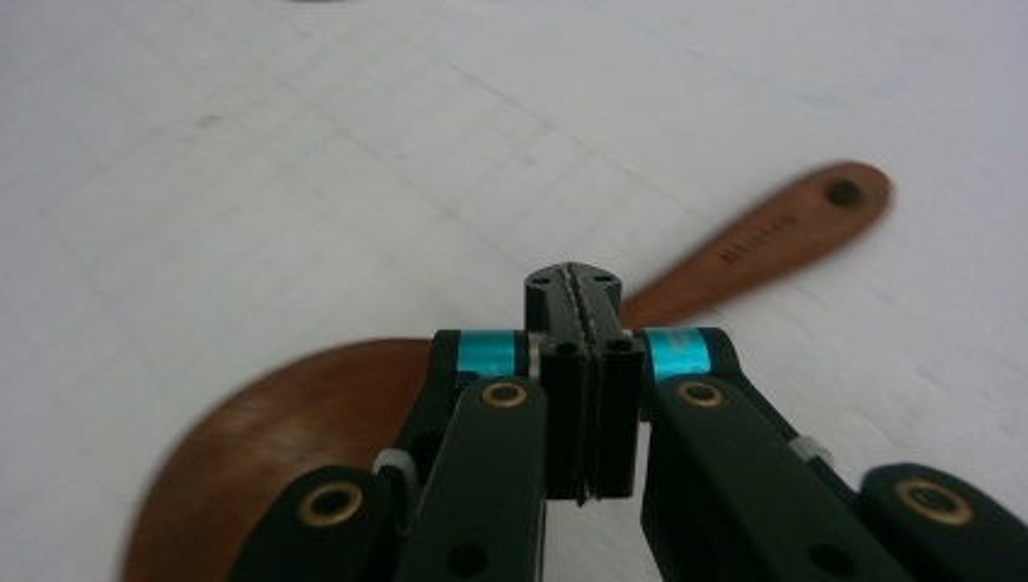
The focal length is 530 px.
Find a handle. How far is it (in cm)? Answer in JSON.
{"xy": [811, 217], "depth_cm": 14.9}
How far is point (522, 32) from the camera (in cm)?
20.7
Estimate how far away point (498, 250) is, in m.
0.16
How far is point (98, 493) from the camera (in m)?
0.14
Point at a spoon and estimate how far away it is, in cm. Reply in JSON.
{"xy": [316, 418], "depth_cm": 11.7}
